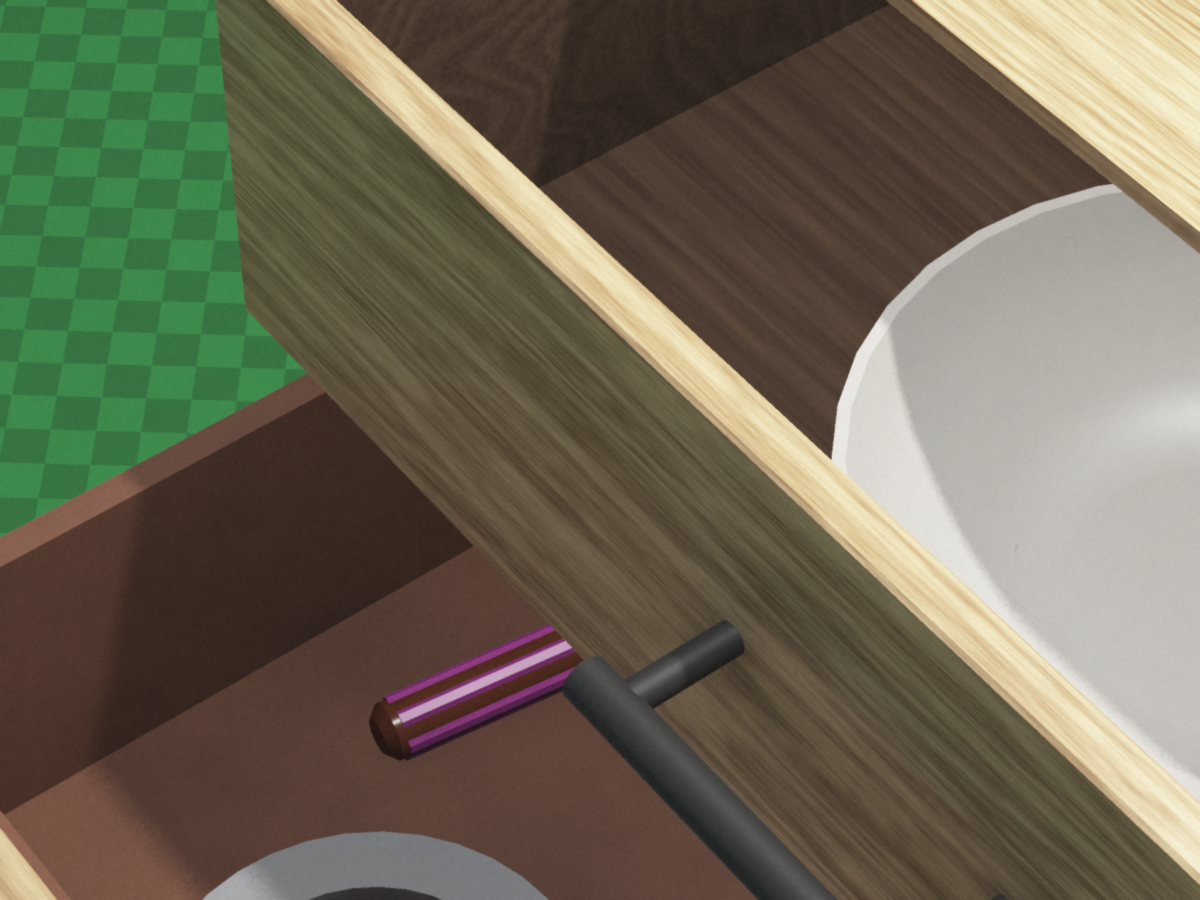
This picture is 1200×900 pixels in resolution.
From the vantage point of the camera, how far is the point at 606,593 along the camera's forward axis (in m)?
0.723

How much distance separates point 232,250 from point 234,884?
16.01 inches

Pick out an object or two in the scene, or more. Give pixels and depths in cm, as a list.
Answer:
- screwdriver [472, 694]: 87.8 cm

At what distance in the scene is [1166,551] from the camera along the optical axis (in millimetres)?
767

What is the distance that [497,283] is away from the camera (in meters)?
0.696

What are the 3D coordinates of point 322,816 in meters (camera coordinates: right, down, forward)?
(-0.071, 0.094, 0.871)

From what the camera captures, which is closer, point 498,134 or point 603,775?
point 498,134

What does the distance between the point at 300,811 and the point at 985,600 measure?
0.212 meters

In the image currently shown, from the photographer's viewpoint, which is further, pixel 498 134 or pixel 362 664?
pixel 362 664

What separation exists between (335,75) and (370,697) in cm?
23.3

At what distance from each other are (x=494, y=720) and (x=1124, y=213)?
220mm

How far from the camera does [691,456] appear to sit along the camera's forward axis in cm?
65.9

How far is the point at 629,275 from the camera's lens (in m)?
0.670

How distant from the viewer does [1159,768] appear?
1.941 feet

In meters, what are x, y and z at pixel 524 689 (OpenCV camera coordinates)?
(-0.020, 0.063, 0.884)

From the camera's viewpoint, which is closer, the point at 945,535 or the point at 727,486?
the point at 727,486

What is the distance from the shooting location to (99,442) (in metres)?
1.131

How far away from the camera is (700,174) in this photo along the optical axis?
85.2 centimetres
